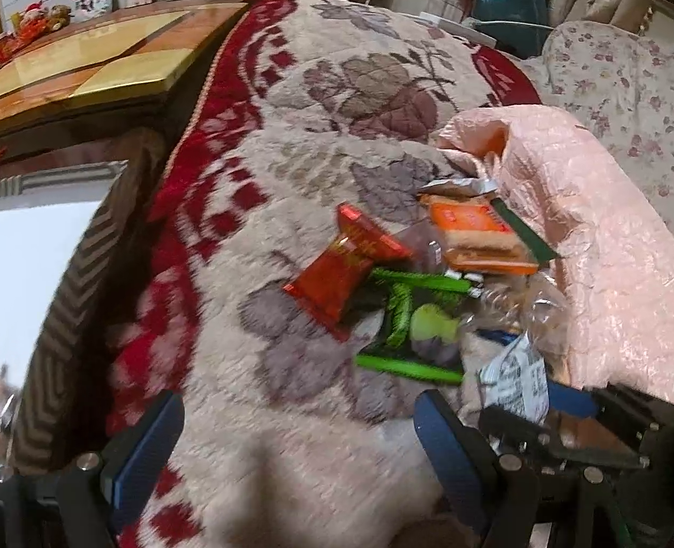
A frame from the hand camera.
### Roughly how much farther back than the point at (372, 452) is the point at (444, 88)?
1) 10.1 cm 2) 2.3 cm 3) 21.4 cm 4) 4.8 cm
3) 21.4 cm

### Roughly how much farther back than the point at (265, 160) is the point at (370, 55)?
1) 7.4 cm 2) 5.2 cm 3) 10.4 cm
1) 7.4 cm

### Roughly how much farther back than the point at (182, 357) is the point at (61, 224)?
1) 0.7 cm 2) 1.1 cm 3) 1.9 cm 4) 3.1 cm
4) 3.1 cm

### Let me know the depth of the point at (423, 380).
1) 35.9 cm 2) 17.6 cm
2) 17.6 cm

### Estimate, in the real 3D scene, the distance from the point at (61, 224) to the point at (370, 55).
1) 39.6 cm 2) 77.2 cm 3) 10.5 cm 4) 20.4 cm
1) 39.6 cm

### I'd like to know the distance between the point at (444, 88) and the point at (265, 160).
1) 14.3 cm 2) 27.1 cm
2) 27.1 cm

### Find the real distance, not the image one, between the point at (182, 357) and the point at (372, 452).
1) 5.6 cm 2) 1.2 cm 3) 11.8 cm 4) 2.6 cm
3) 11.8 cm

